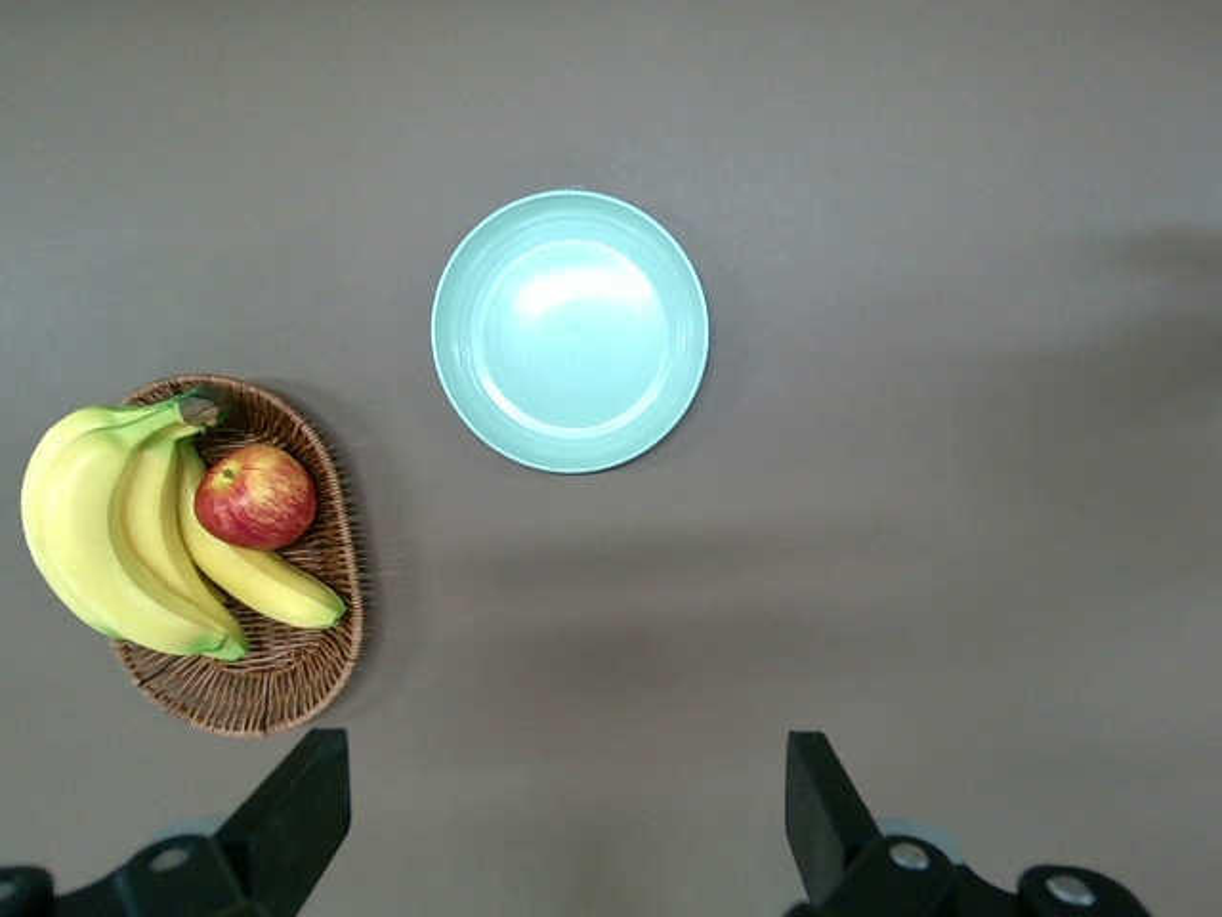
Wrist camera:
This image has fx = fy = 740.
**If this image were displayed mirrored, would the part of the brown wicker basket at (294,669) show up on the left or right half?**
Right

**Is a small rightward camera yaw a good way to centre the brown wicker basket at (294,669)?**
No

